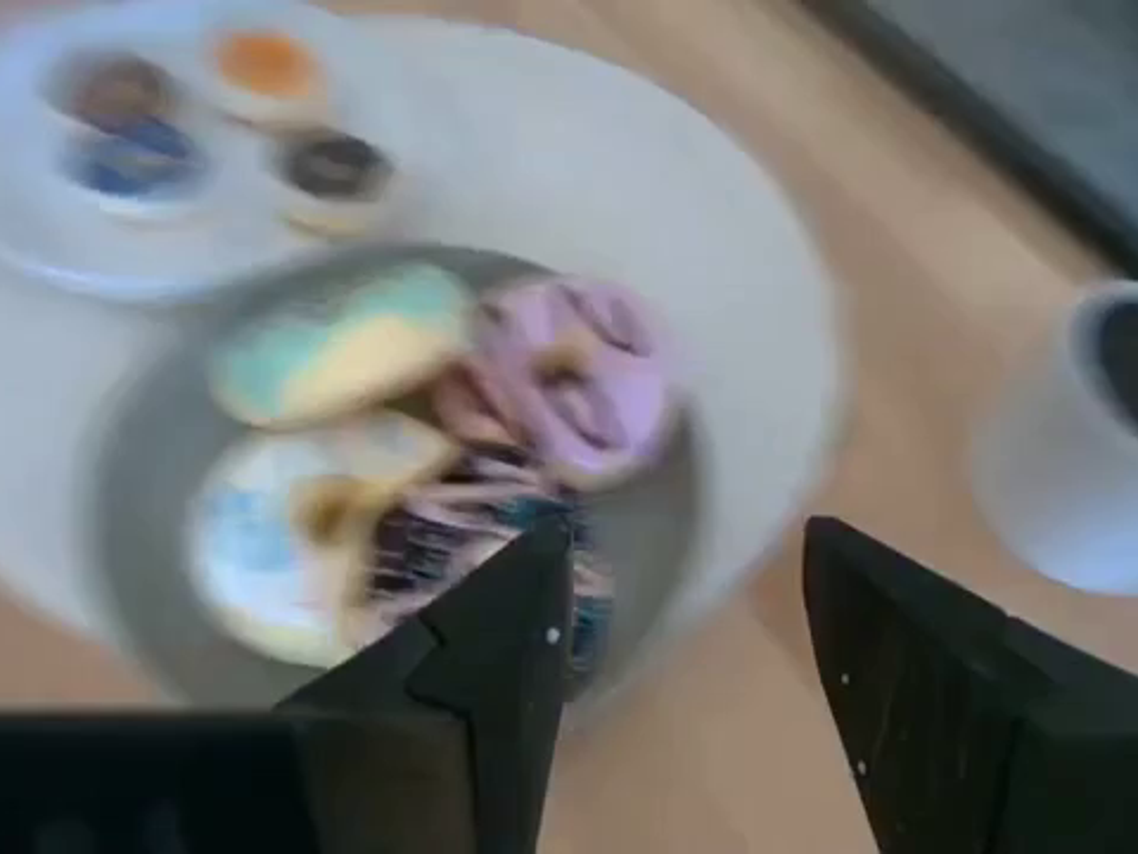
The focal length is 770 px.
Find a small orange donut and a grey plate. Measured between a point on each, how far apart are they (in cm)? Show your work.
Small orange donut: at (269, 67), depth ≈ 34.7 cm
Grey plate: at (169, 437), depth ≈ 24.8 cm
Gap across the image ≈ 16.7 cm
Depth gap = 34.7 − 24.8 = 9.9 cm
Straight-line distance = √(gap across the image² + depth gap²) = √(16.7² + 9.9²) = 19.4 cm
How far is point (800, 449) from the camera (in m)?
0.300
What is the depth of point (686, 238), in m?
0.358
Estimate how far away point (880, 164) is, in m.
0.419
